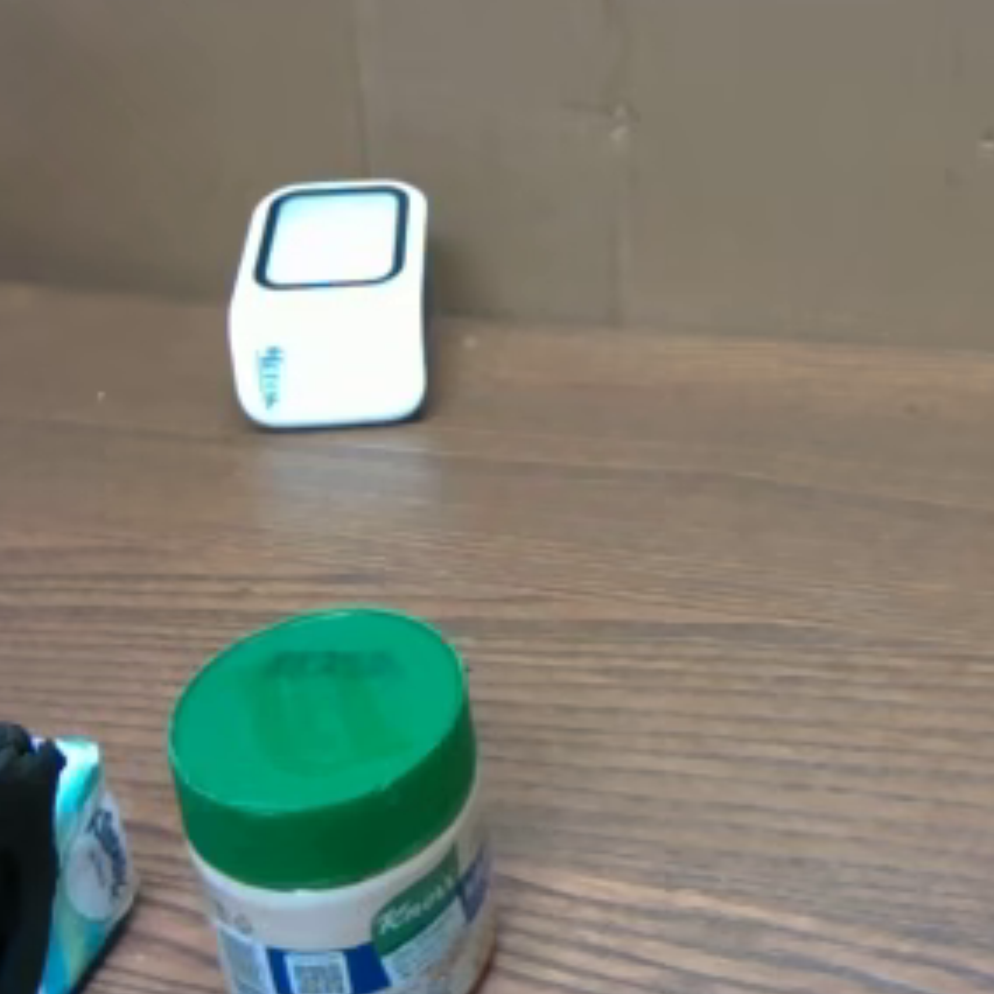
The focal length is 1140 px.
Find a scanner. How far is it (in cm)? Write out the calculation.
Pixel: (337, 299)
Edges: (229, 304), (425, 304)
Span in the image = 425 - 229 = 196 px
Physical span ≈ 9.2 cm
Depth = focal length * physical span / span in the image = 1140 * 9.2 / 196 = 53.5 cm
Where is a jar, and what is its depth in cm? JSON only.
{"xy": [327, 813], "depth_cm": 22.7}
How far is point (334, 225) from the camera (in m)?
0.578
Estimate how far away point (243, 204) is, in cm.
68.9
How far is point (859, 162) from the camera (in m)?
0.591
